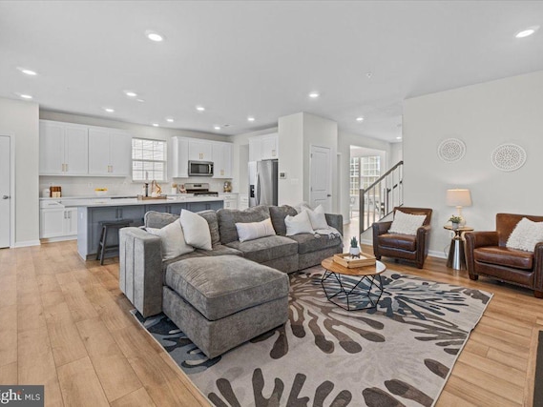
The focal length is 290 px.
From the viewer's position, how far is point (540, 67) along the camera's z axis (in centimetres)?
359

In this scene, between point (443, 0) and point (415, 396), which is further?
point (443, 0)

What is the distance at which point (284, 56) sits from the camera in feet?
11.3

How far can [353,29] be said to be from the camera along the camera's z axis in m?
2.80

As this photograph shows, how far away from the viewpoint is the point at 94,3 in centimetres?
251

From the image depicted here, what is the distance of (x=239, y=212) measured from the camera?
3979mm

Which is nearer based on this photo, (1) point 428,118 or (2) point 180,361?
(2) point 180,361

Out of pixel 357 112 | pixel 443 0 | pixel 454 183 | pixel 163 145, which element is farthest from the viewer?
pixel 163 145

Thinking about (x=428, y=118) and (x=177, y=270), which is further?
(x=428, y=118)

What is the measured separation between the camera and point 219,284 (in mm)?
2080

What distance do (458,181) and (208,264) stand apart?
164 inches

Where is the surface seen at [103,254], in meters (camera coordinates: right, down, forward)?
(-2.46, 0.74, 4.34)

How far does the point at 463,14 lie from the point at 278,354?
10.7 feet

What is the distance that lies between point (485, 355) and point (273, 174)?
538cm

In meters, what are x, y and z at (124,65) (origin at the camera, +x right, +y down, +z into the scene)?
(-1.88, -1.78, 3.79)

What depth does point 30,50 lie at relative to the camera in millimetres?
3423

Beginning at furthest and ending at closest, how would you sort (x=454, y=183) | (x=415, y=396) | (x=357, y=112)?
(x=357, y=112)
(x=454, y=183)
(x=415, y=396)

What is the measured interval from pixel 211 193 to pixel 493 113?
22.4ft

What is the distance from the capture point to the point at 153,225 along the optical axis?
3194mm

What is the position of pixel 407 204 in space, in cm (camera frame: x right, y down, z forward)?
(246, 2, 513)

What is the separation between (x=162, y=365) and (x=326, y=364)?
43.0 inches

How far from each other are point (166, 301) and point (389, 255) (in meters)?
3.25

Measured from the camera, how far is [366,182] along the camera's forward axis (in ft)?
34.2
